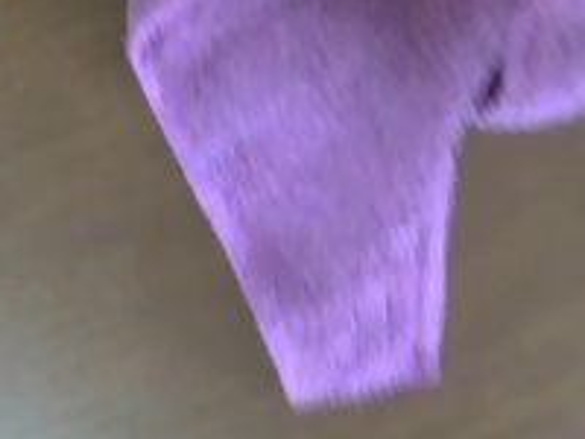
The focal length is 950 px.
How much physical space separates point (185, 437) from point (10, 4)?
0.369ft

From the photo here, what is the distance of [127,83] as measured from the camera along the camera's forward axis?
226mm

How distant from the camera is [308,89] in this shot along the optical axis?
0.708 feet

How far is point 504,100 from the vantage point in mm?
220

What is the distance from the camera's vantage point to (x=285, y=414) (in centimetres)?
23.6

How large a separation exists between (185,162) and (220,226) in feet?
0.057

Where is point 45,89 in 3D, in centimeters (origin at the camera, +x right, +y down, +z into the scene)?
(-5.9, -3.1, 22.2)

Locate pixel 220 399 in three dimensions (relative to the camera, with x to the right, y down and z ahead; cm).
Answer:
(-1.8, 4.4, 23.3)

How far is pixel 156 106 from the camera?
224 mm

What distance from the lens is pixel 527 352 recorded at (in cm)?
24.7

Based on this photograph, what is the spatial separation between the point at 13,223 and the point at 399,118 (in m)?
0.093

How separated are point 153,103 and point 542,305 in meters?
0.111

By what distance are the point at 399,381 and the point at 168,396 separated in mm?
58

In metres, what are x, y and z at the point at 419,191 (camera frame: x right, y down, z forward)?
(0.028, -0.006, 0.215)

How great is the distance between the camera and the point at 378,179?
0.214 metres

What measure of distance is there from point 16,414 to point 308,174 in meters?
0.091

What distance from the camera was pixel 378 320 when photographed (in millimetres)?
222

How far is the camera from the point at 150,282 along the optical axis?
0.228 m
